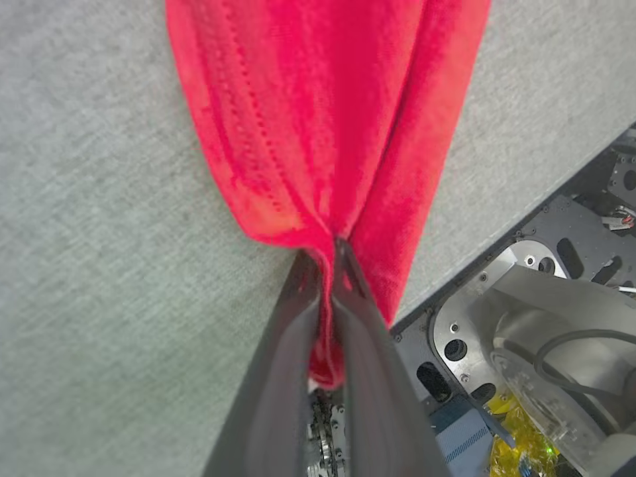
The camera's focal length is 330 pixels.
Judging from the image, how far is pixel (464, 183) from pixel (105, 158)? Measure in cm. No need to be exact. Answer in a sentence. The straight-line distance between pixel (464, 183) and pixel (105, 158) is 12cm.
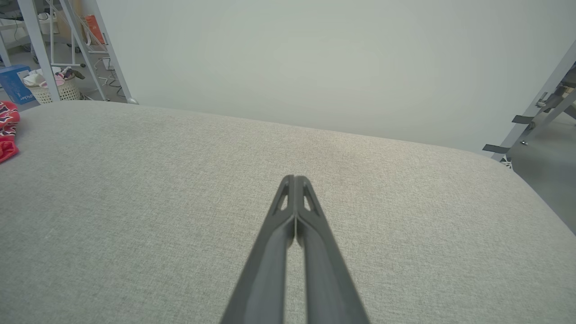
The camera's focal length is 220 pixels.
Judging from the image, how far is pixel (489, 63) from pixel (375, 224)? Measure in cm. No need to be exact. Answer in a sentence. The straight-line distance between pixel (489, 63) and pixel (375, 224) is 50cm.
